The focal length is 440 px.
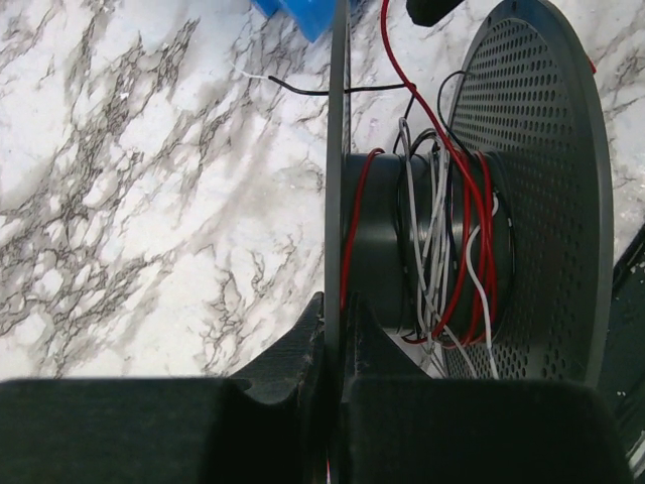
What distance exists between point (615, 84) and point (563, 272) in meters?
0.234

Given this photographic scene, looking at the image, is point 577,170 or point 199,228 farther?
point 199,228

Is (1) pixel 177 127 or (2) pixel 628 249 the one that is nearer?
(2) pixel 628 249

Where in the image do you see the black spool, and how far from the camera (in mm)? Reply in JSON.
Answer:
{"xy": [386, 242], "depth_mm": 159}

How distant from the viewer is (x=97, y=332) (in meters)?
0.375

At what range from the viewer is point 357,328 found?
4.19 inches

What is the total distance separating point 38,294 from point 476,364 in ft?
1.243

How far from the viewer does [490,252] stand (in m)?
0.150

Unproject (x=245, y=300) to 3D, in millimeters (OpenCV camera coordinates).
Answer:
(-58, 45, 339)

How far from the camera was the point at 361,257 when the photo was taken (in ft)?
0.522

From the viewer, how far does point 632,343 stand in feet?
0.843

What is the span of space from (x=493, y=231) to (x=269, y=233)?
21.1 cm

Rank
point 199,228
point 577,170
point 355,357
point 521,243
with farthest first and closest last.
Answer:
point 199,228 > point 521,243 > point 577,170 > point 355,357

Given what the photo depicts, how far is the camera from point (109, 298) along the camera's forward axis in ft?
1.231

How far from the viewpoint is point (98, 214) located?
387 mm

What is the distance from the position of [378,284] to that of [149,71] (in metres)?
0.325

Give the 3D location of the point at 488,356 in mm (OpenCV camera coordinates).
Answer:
(64, 44, 161)

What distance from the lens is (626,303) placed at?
260 mm
